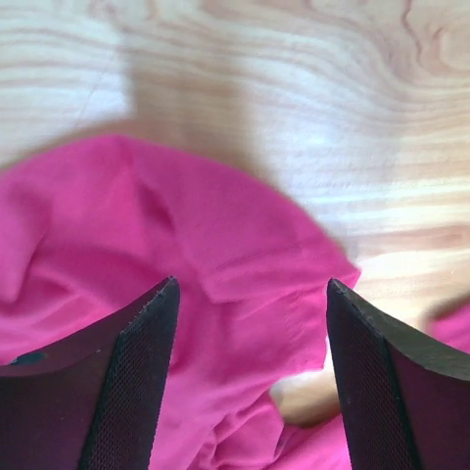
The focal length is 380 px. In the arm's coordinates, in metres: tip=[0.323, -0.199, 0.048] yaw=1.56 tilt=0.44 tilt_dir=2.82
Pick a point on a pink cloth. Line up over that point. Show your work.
Pink cloth: pixel (59, 240)
Spot straight below the gripper: (243, 255)
Offset right in the image ≈ -0.079 m
Offset up in the image ≈ 0.010 m
Image right, in the arm's axes = (cos(yaw), sin(yaw)) = (cos(1.56), sin(1.56)) = (0.011, 1.000)
Image up, in the arm's axes = (-sin(yaw), cos(yaw)) = (-1.000, 0.011)
Move = offset right × image right + offset up × image up = -0.079 × (0.011, 1.000) + 0.010 × (-1.000, 0.011) = (-0.011, -0.079) m
New position = tip + move = (0.323, -0.199) + (-0.011, -0.079) = (0.312, -0.278) m
Length of the move = √((-0.011)² + (-0.079)²) = 0.080 m
Lined up before moving (within 0.02 m)? 0.080 ≥ 0.02, so no
